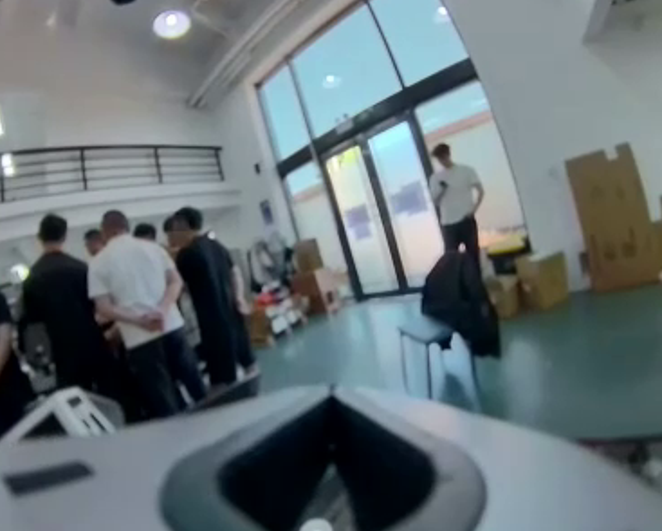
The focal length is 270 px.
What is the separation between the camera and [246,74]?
4.117m

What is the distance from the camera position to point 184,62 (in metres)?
4.354

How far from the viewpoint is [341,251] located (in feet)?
13.499

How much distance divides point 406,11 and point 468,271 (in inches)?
140.77

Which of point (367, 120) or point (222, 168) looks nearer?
point (367, 120)

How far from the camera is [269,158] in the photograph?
4462mm

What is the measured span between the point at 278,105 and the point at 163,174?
92.58 inches

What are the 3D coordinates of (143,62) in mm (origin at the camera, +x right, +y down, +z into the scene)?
(-3528, -3787, 3735)

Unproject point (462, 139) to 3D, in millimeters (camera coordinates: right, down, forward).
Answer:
(1540, -1455, 2813)

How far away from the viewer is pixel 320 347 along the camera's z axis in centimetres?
278.2

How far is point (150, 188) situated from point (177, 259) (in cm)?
307.4

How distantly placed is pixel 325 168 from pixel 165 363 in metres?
3.421

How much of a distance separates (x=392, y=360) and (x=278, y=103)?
4.446 metres

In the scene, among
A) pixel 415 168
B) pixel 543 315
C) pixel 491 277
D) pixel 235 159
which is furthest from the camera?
pixel 235 159

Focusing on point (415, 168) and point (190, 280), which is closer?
point (190, 280)

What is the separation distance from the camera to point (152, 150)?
3.974m

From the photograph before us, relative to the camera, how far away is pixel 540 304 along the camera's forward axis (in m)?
2.046

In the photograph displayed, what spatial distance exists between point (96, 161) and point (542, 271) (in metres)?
5.853

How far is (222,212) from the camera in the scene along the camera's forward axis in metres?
4.904

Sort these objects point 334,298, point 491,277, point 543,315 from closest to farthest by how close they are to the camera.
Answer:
1. point 543,315
2. point 491,277
3. point 334,298

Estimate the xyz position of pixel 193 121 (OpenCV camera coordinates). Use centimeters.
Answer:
(-269.0, -280.0, 459.7)

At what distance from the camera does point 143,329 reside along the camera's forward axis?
4.218 feet
